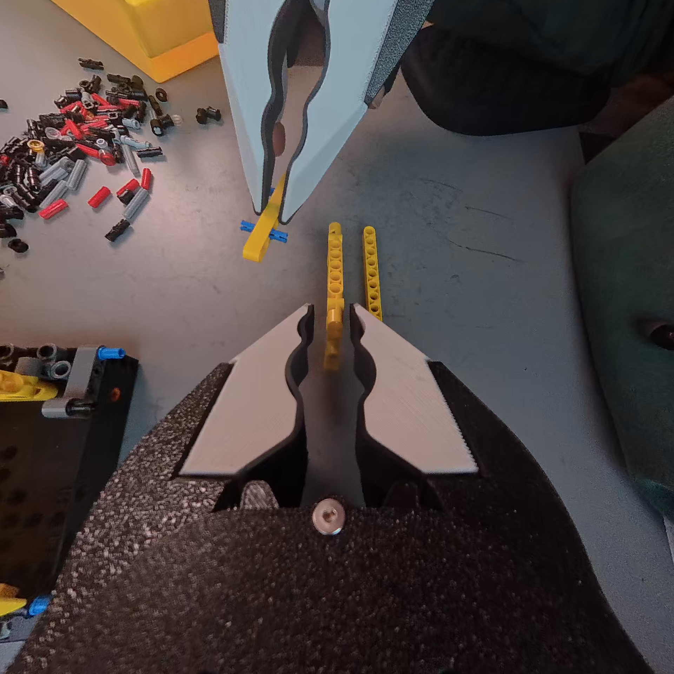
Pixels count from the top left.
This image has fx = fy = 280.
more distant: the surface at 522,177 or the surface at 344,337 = surface at 522,177
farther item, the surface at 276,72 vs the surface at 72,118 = surface at 72,118
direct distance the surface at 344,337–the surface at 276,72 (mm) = 129
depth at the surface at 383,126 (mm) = 235
